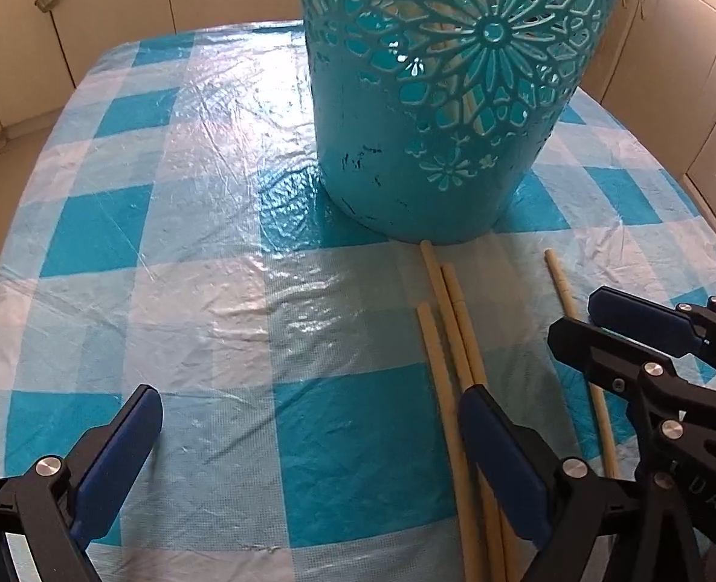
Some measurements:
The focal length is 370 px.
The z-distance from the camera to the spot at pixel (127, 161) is 17cm.
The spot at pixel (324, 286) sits 15cm from the camera.
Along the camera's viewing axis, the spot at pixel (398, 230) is 16cm out.
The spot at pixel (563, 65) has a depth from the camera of 9cm.
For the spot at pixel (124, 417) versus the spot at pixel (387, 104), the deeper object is the spot at pixel (387, 104).
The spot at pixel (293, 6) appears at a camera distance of 76cm.
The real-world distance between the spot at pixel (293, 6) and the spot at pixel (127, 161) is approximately 90cm.
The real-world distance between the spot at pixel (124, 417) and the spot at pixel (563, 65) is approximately 16cm.
